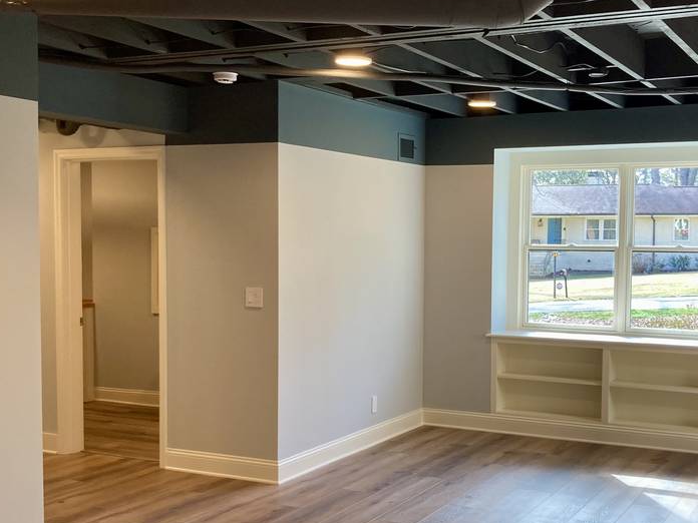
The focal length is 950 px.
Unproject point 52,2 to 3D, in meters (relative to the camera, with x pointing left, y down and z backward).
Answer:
(0.94, -0.82, -3.11)

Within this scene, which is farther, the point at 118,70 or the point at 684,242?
the point at 684,242

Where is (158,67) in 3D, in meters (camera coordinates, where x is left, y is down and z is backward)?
(1.00, -1.02, -5.11)

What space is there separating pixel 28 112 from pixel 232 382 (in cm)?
247

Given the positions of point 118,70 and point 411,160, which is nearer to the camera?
point 118,70

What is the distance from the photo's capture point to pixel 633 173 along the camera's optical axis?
7.40 metres

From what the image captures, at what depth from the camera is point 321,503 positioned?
5487 millimetres

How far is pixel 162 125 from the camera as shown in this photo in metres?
6.02

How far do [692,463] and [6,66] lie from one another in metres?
5.08

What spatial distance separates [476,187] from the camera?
761 centimetres

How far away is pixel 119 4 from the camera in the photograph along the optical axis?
10.2 feet

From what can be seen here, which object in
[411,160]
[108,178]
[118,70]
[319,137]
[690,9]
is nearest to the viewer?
[690,9]

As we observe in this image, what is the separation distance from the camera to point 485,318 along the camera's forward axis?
7.59 meters

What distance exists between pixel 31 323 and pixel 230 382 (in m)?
2.08

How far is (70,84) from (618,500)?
397 cm

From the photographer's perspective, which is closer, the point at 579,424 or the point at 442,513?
the point at 442,513

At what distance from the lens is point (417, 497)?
5.64 meters

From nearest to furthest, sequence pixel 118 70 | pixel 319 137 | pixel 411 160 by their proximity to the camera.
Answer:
pixel 118 70 < pixel 319 137 < pixel 411 160

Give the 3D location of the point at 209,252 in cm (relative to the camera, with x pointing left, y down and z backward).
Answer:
(90, -5, -613)

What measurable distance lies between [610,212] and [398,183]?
172 centimetres

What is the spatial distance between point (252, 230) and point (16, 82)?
7.03 feet

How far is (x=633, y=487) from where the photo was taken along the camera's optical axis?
19.2 feet

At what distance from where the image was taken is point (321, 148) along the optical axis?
635 centimetres
